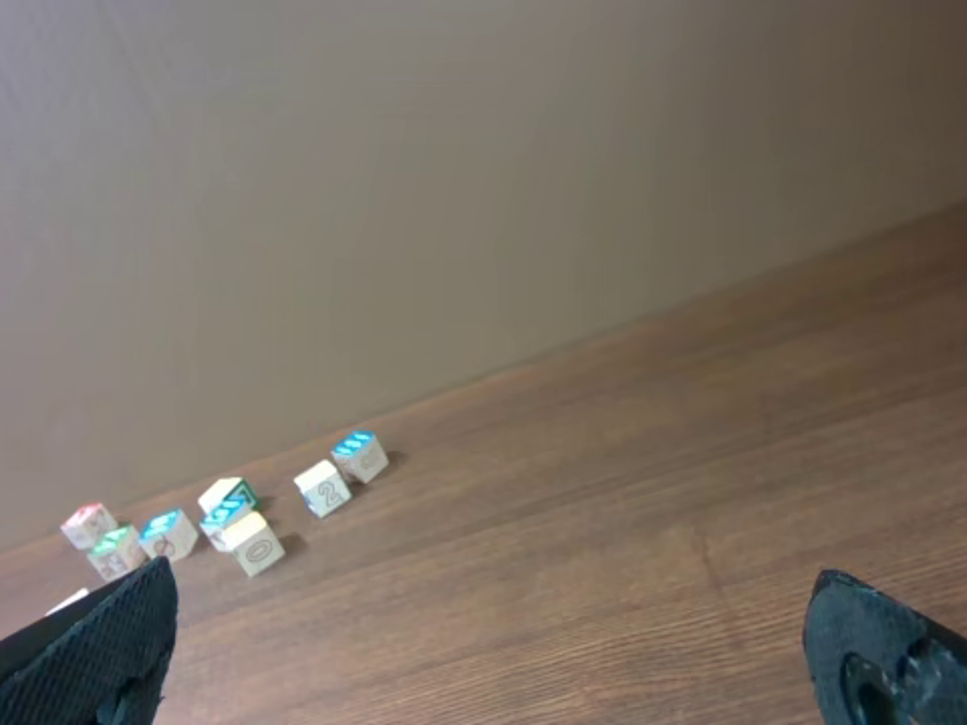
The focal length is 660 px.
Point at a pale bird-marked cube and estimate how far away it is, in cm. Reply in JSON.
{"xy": [252, 544], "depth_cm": 47.6}
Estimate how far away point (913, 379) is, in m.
0.41
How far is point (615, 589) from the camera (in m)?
0.35
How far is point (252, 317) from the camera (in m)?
0.61
